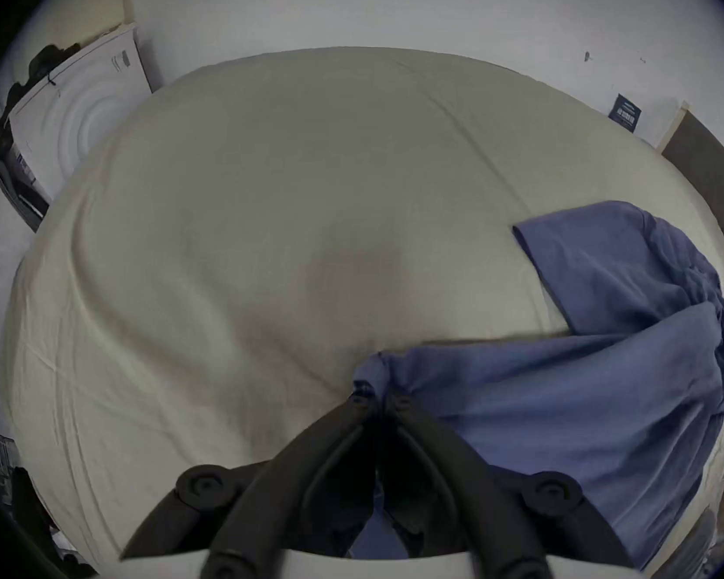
What's the depth to the point at <292, 128>? Answer in a sentence. Answer: The distance from the camera to the point at <292, 128> is 195 millimetres.
What's the distance between the point at <354, 430> and the point at <207, 146>? Answer in a sentence. Answer: Taking depth into account, the point at <354, 430> and the point at <207, 146> are 275 millimetres apart.
which of the point at <207, 146> and the point at <354, 430> does the camera see from farther away
Answer in a sentence. Answer: Of the point at <207, 146> and the point at <354, 430>, the camera is farther from the point at <207, 146>.
Do you think the point at <511, 130> or the point at <527, 457> is closer to the camera? Answer in a sentence. Answer: Of the point at <511, 130> and the point at <527, 457>, the camera is closer to the point at <527, 457>.
the depth at the point at <211, 366>? Tell me briefly. Answer: The point at <211, 366> is at a depth of 103 millimetres.
Depth estimate for the point at <493, 233>, please. Answer in a sentence. Answer: The distance between the camera and the point at <493, 233> comes out to 135 millimetres.
Estimate how far the point at <292, 128> lies from the point at <493, 233> in the physical scene. Answer in a sentence. Answer: The direct distance between the point at <493, 233> and the point at <292, 128> works out to 197 millimetres.
